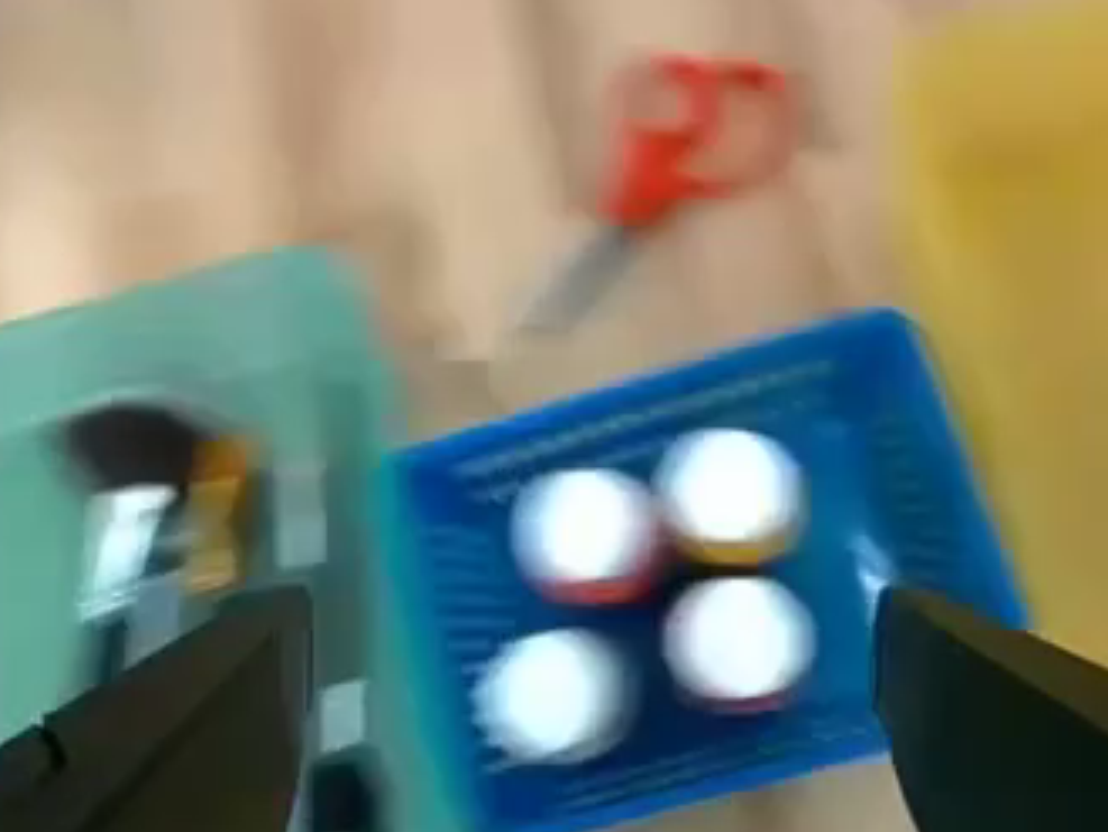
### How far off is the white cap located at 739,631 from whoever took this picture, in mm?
The white cap located at 739,631 sits about 242 mm away.

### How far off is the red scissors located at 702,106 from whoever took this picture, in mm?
The red scissors located at 702,106 sits about 381 mm away.

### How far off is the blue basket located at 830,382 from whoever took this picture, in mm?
The blue basket located at 830,382 sits about 329 mm away.

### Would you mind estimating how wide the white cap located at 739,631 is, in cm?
Best guess: 3.2 cm.

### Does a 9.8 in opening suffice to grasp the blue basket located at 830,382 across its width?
yep

